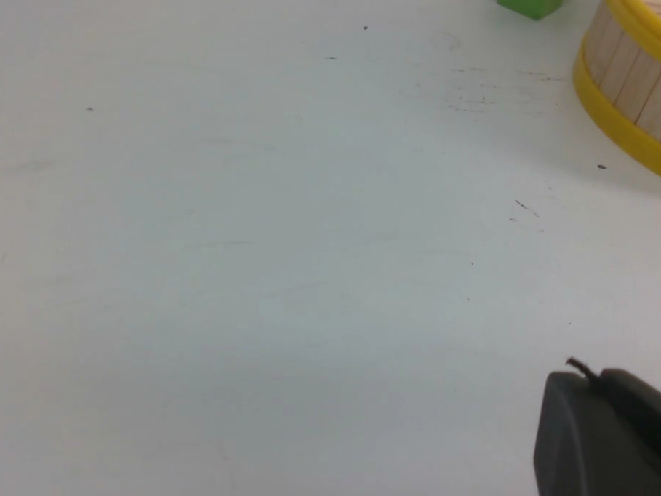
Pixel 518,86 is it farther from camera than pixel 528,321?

yes

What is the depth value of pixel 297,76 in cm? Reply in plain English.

The depth is 37.7 cm.

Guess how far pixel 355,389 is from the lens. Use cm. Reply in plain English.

Estimated at 23.2 cm.

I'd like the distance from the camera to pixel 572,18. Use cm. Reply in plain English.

Around 46.9 cm.

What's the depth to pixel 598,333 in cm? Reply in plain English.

Approximately 26.2 cm.

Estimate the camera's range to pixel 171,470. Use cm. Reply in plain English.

It's about 20.4 cm away.

